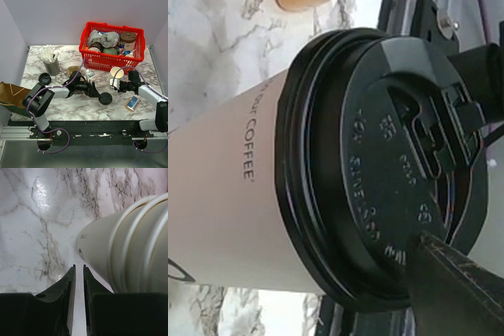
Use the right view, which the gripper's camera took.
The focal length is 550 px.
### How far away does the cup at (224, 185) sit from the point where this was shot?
6.5 inches, roughly.

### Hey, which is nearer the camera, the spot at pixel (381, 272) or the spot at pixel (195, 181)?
The spot at pixel (381, 272) is the nearer one.

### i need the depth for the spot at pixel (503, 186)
Roughly 23.1 inches.

